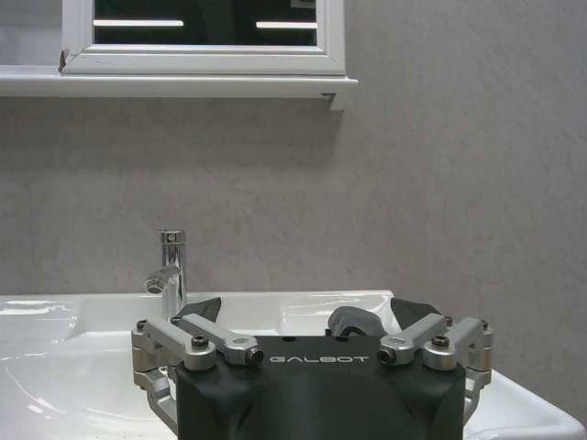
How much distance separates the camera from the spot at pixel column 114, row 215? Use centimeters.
It's 69.5 centimeters away.
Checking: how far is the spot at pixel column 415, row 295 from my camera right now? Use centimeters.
About 71.9 centimeters from the camera.
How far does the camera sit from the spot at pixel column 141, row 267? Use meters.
Looks like 0.694 meters.
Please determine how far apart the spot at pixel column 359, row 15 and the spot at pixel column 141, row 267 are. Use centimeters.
67.1 centimeters or so.
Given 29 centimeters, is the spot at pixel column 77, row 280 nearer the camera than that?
no
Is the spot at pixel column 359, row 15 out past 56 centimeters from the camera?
yes
